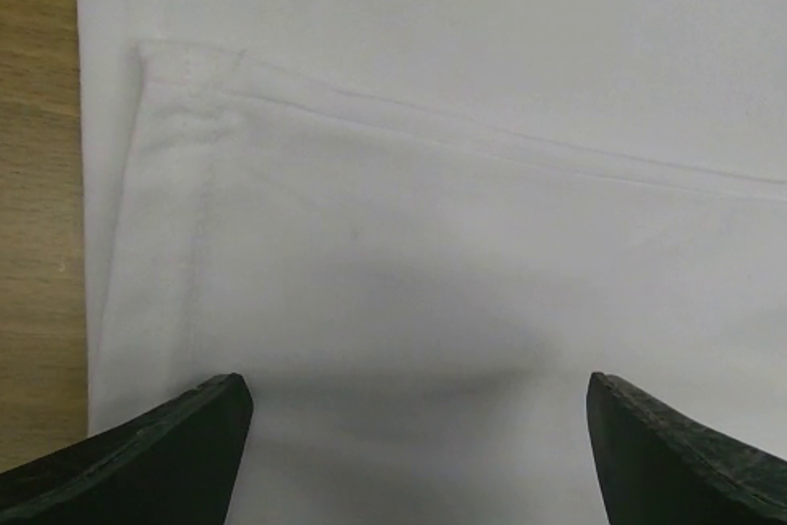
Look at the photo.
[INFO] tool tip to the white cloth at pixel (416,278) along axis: 3.1 centimeters
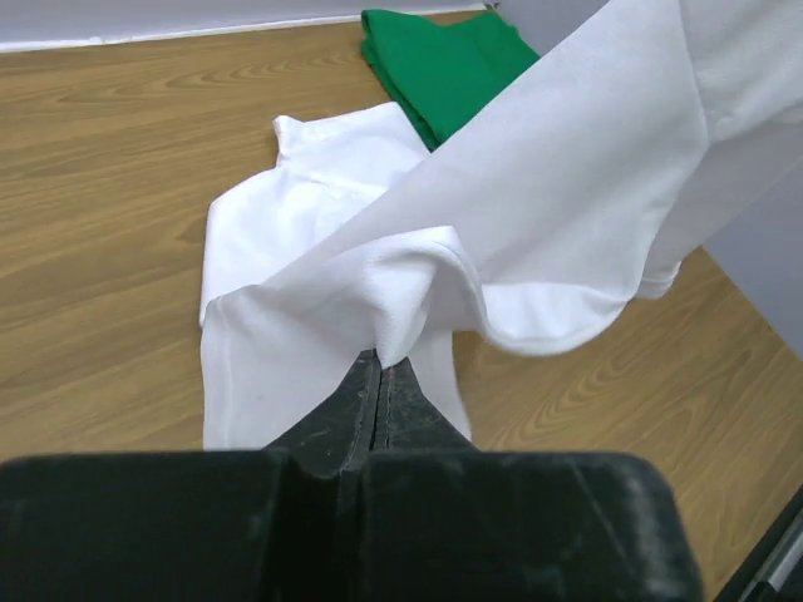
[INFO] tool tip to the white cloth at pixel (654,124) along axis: 7.5 centimeters
